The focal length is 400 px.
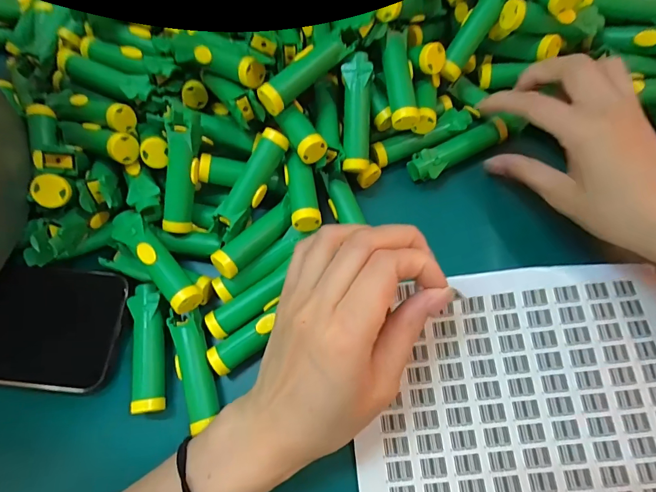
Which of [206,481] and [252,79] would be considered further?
[252,79]

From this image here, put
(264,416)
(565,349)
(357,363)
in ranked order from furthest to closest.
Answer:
(565,349)
(264,416)
(357,363)

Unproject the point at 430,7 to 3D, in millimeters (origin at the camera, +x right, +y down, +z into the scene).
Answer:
(79, -184, 306)

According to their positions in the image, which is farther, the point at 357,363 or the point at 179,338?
the point at 179,338

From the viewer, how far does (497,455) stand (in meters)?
0.23

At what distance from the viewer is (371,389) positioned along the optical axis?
0.645 ft

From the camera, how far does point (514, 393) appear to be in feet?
0.78

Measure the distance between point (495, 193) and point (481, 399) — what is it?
15.1 centimetres

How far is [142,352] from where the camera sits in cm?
25.7

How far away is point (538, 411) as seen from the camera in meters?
0.23

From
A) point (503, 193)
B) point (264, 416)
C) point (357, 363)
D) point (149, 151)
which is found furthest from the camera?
point (503, 193)

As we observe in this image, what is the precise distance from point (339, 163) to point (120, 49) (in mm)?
186

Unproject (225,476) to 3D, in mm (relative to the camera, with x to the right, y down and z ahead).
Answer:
(-51, 114, 199)

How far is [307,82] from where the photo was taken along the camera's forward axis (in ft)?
0.90

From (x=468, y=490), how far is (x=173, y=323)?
20.4cm

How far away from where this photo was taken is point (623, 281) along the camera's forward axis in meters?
0.25

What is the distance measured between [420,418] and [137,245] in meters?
0.21

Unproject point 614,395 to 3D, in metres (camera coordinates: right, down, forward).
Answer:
(0.170, 0.088, 0.232)

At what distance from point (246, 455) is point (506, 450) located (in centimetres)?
14.9

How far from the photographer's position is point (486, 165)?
29.6 centimetres

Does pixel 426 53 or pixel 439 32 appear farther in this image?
pixel 439 32

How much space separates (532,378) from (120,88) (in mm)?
341

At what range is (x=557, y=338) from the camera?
0.24 m
